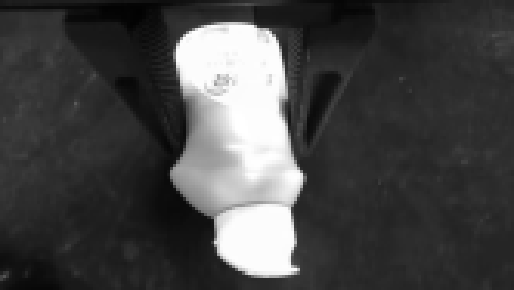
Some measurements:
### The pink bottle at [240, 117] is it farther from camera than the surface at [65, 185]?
No

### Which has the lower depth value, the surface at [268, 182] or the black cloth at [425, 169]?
The surface at [268, 182]

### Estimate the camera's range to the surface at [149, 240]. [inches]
About 4.2 inches

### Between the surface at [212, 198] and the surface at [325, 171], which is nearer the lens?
The surface at [212, 198]

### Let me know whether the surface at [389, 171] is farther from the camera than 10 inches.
No

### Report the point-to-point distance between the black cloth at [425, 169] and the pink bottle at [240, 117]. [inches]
About 3.3 inches

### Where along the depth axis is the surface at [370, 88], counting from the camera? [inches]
About 5.4 inches

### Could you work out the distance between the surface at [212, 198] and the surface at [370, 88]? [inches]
About 4.0 inches

